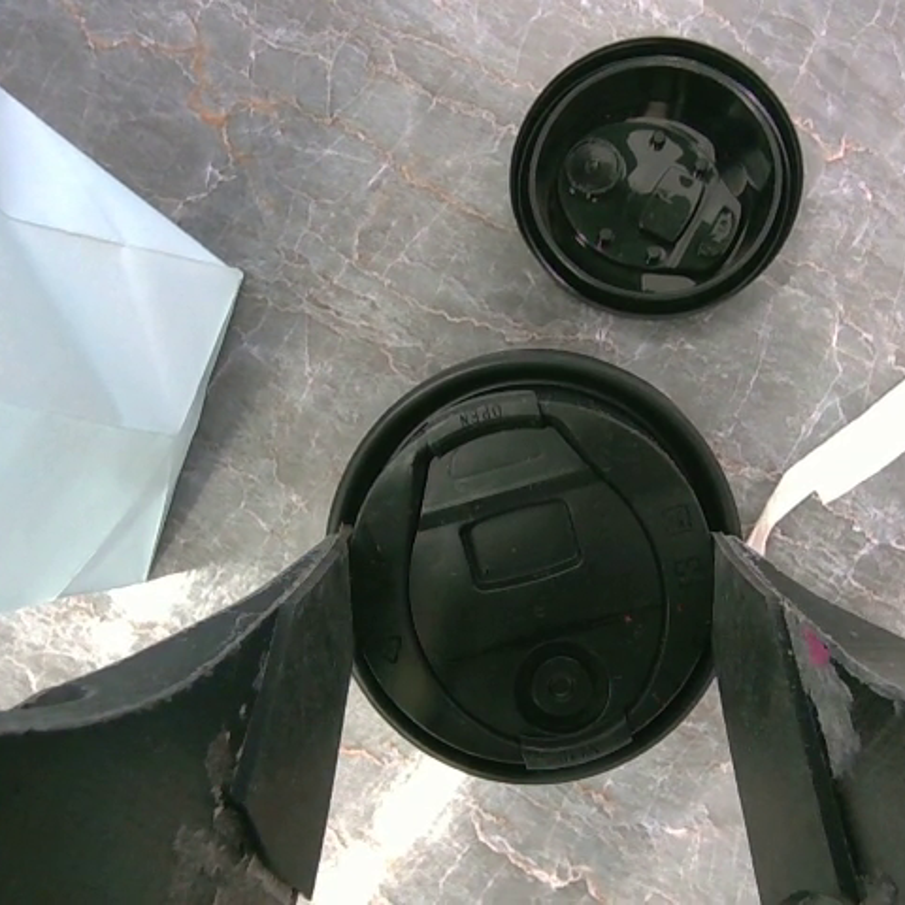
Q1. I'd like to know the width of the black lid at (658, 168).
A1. 9.1 cm

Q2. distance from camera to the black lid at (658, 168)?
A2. 24.6 cm

